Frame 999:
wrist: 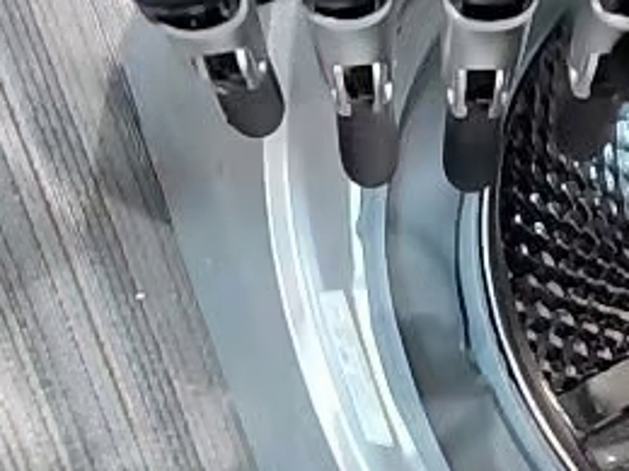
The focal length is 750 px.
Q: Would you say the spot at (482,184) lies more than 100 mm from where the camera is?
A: yes
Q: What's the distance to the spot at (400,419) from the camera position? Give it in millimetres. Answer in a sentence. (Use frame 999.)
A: The spot at (400,419) sits about 409 mm away.
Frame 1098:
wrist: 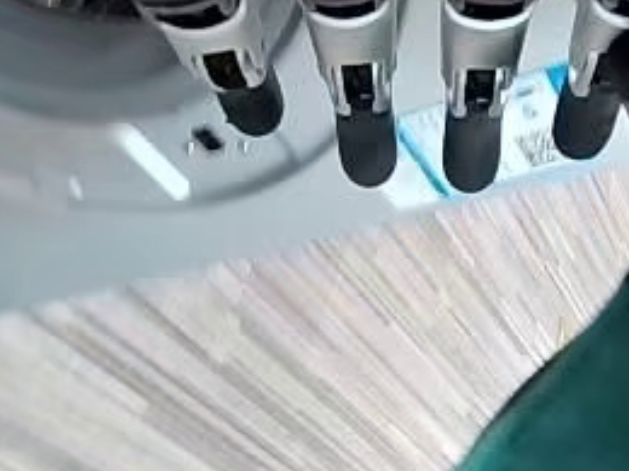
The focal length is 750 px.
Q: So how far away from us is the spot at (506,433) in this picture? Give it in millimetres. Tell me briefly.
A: 125 mm, roughly.
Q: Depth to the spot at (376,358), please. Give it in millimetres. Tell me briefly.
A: Around 1206 mm.
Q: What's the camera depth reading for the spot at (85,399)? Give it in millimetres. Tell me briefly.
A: Around 801 mm.
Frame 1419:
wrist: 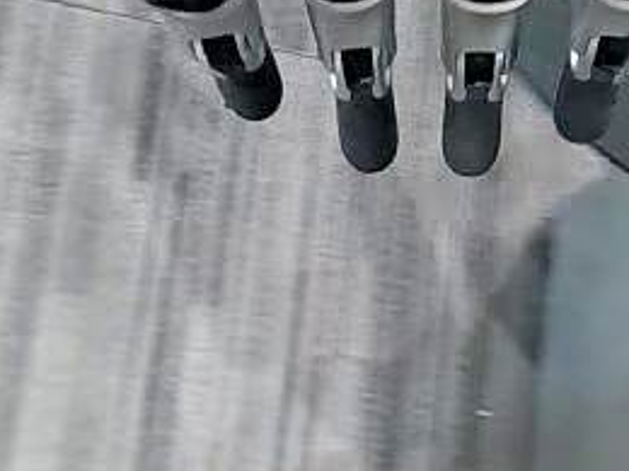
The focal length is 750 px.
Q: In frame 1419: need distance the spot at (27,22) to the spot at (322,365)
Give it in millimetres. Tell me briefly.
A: Roughly 331 mm.
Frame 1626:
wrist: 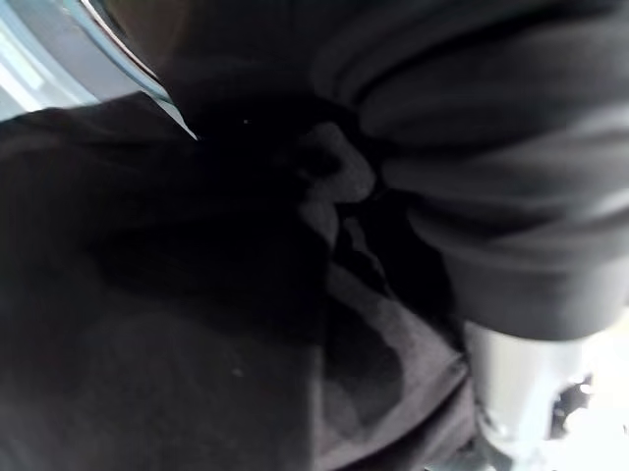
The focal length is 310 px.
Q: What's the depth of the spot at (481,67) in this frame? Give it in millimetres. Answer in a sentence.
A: The depth is 74 mm.
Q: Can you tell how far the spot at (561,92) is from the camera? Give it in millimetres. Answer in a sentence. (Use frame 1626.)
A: The depth is 70 mm.
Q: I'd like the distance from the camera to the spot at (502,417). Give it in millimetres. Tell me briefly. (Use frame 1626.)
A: 156 mm, roughly.
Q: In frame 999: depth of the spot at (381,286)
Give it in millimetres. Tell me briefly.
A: Maybe 403 mm.
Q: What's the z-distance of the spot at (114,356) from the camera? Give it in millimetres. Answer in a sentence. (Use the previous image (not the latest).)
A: That's 574 mm.
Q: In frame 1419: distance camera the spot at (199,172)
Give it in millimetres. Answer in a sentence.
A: It's about 598 mm away.
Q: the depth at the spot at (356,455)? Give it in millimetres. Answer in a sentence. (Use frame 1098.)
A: That's 1119 mm.
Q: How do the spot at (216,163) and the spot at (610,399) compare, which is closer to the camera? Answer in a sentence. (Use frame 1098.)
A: The spot at (610,399) is closer to the camera.
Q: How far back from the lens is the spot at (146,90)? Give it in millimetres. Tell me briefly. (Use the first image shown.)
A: Roughly 578 mm from the viewpoint.
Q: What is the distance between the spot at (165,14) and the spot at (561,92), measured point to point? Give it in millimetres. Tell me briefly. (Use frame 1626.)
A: 165 mm
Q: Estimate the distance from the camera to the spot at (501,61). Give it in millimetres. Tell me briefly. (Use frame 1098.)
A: 156 mm.
